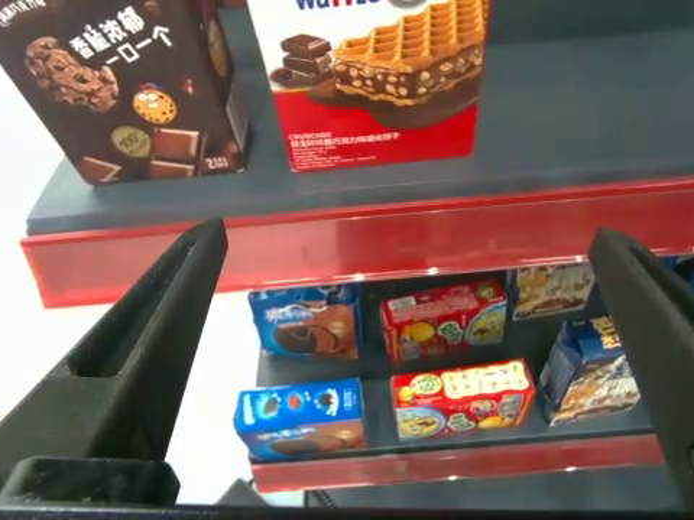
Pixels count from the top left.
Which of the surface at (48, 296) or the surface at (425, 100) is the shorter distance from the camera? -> The surface at (425, 100).
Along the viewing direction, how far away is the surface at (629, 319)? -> 10.3cm.
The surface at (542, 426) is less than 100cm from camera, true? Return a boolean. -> True
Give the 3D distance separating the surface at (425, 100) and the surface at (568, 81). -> 7.7cm.
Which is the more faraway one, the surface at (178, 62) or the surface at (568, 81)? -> The surface at (568, 81).
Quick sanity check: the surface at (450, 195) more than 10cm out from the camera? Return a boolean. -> True
